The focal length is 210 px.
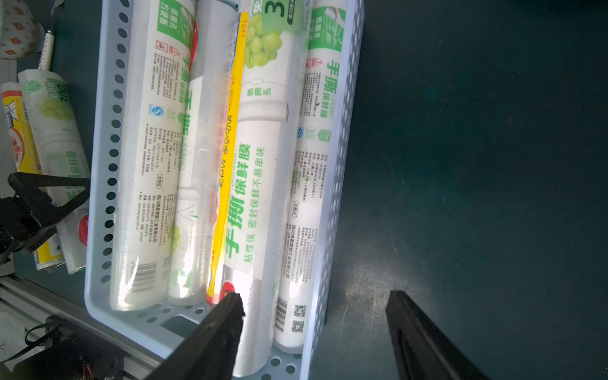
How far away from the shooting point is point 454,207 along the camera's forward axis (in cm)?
19.0

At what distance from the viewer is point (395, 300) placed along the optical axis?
0.092 m

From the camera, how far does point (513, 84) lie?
0.176 meters

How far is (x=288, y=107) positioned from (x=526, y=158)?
19.7cm

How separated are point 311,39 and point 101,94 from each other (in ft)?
0.705

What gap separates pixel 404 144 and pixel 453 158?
43 mm

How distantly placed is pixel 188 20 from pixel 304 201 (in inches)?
7.73

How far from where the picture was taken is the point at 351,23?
13.6 cm

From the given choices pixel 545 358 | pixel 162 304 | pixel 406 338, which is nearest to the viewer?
pixel 406 338

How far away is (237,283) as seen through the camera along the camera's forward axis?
6.38 inches

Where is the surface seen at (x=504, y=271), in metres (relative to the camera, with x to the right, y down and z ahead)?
(0.166, 0.067, 0.179)

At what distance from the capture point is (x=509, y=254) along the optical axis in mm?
178

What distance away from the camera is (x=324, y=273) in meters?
0.188

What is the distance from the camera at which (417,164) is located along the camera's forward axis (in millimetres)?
199

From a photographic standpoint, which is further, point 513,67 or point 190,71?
point 190,71

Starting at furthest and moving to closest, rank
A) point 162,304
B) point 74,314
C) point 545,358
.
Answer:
point 74,314, point 162,304, point 545,358

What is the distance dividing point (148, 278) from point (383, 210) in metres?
0.243

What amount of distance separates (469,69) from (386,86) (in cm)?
6.8

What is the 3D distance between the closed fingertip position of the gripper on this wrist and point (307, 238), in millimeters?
91

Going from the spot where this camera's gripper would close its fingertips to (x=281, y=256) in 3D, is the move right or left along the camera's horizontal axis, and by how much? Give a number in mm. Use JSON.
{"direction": "left", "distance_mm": 27}

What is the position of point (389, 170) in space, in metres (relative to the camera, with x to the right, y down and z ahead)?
(0.080, -0.015, 0.207)

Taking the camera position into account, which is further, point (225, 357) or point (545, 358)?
point (545, 358)

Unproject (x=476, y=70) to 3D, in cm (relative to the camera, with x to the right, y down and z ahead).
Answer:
(14.6, -9.4, 18.4)

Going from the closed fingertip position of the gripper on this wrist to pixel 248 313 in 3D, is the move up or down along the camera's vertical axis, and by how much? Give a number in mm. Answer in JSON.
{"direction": "down", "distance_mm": 40}

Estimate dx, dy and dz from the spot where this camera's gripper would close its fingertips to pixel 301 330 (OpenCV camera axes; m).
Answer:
(-0.010, 0.068, 0.094)

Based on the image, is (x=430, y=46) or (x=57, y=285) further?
(x=57, y=285)

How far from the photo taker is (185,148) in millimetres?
222
